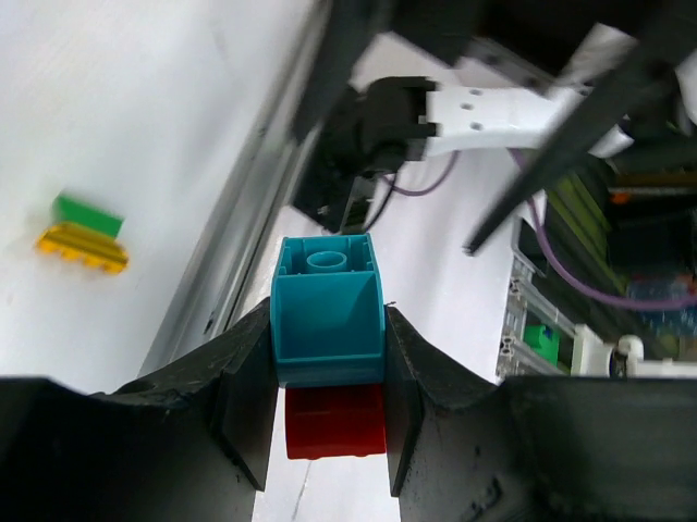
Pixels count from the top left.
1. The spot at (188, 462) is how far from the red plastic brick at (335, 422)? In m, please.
0.071
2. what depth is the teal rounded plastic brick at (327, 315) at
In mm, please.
125
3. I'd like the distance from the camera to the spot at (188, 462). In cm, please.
6.3
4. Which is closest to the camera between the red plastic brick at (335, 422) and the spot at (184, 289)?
red plastic brick at (335, 422)
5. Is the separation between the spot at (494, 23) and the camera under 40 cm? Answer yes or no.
yes
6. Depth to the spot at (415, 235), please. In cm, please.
64.0
